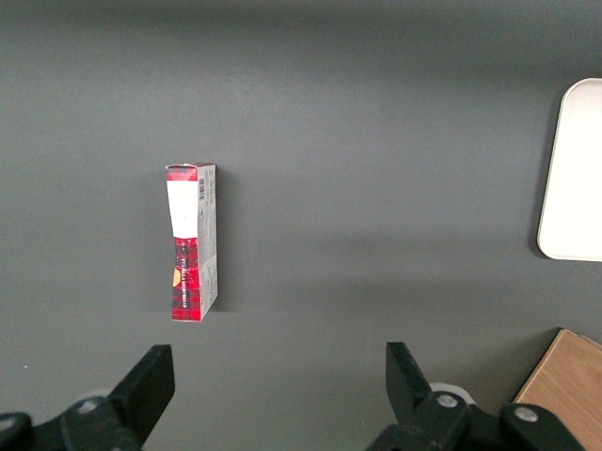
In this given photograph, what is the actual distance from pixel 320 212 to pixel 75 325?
430 millimetres

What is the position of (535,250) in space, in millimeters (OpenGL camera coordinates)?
(359, -31, -560)

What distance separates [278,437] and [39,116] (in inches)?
24.68

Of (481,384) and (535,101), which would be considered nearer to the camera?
(535,101)

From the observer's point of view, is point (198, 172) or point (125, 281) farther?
point (125, 281)

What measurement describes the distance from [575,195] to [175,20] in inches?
24.63

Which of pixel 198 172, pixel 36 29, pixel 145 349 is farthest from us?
pixel 145 349

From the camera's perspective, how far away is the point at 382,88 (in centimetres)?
51.0

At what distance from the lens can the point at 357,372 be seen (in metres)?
0.60

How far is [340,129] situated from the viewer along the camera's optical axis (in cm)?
52.1

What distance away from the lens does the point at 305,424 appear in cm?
61.9

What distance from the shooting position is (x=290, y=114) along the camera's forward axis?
20.35 inches

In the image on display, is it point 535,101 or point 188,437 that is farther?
point 188,437

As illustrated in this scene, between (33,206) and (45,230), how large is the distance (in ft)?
0.13

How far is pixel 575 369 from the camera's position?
0.54 m

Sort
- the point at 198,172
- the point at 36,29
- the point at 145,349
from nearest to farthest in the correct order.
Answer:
the point at 198,172 → the point at 36,29 → the point at 145,349

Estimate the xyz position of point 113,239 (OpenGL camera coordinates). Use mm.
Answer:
(-289, -13, -552)

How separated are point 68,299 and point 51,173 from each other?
196 mm

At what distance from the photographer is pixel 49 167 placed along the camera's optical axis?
1.737 ft

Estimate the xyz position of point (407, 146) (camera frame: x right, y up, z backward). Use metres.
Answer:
(0.150, 0.122, -0.526)

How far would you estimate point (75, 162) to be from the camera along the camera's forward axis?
1.731 ft

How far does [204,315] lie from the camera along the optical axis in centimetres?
52.2

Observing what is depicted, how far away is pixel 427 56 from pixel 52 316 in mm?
688
